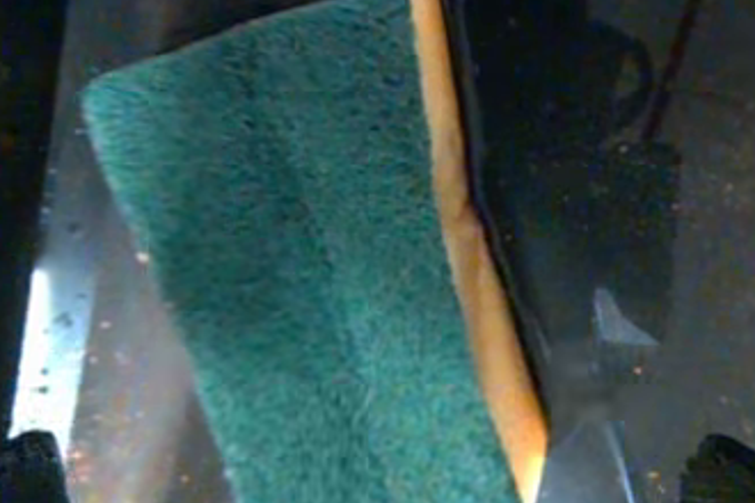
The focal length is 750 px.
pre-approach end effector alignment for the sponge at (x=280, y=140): left 1 centimeter and up 3 centimeters
